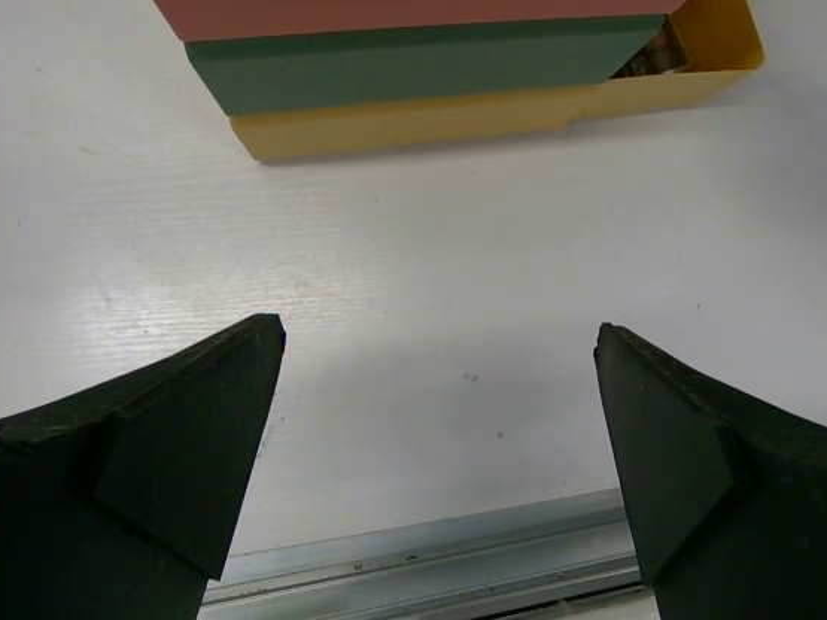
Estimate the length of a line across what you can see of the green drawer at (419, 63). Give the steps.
Actual size: about 19.3 cm
Endpoints: (202, 79), (636, 49)
Size in pixels = sqrt((636 - 202)^2 + (79 - 49)^2) = 435 px
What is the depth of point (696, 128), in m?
0.41
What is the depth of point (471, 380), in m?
0.37
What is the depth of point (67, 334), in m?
0.33
